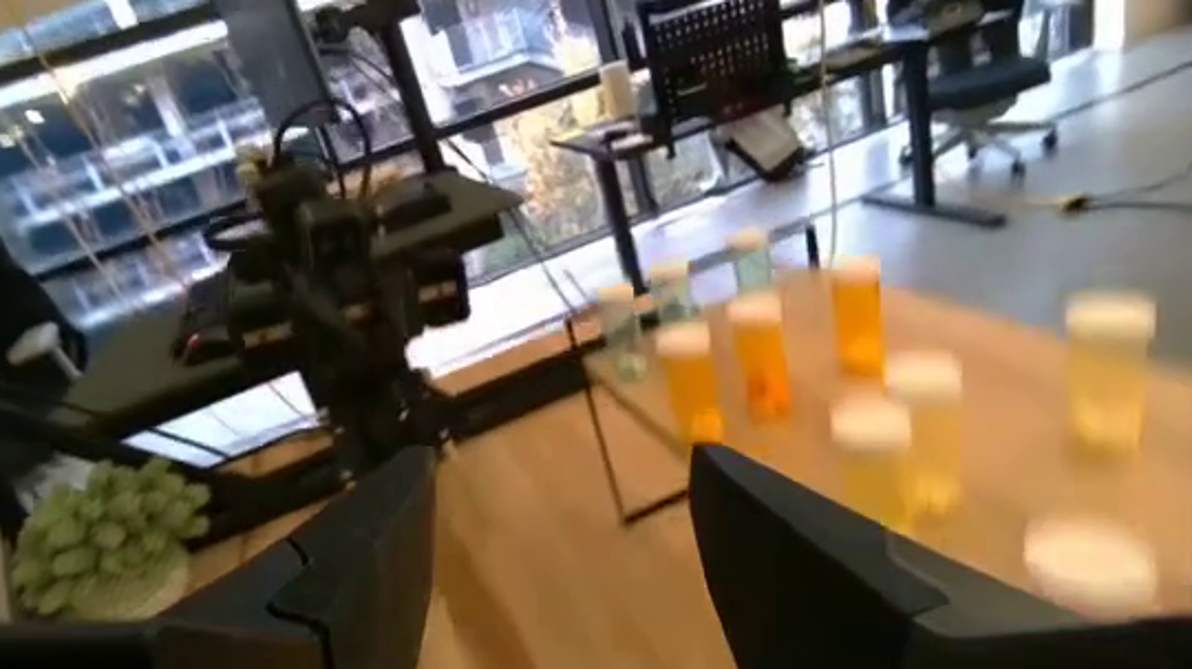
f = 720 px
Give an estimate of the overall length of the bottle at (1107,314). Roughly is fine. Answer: 6 cm.
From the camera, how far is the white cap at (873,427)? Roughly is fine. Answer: 25 cm.
